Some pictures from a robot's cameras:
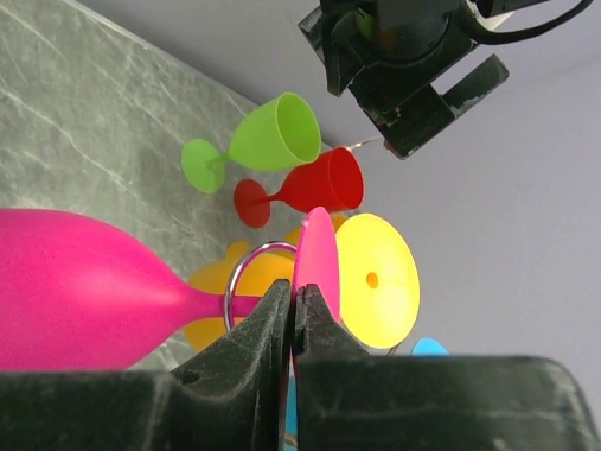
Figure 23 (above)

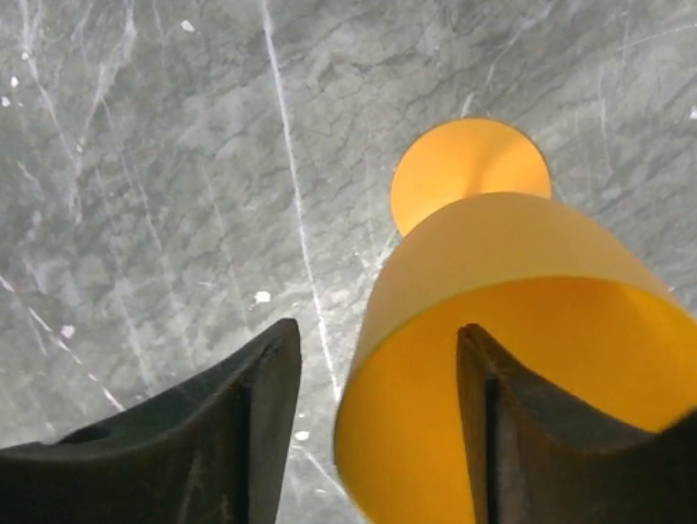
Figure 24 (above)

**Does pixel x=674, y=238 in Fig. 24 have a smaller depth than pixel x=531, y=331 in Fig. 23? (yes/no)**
yes

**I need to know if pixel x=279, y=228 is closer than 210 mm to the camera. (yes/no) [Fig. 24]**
no

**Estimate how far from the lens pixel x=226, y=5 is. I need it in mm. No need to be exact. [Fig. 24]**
approx. 237 mm

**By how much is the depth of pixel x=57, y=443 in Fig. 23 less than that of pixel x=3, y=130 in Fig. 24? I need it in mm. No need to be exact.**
240 mm

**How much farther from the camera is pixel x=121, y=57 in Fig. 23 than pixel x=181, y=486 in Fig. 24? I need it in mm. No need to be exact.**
494 mm

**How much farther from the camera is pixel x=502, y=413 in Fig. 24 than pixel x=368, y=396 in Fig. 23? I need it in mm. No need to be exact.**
57 mm

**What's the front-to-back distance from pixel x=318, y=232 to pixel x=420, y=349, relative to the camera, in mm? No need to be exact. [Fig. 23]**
approx. 132 mm

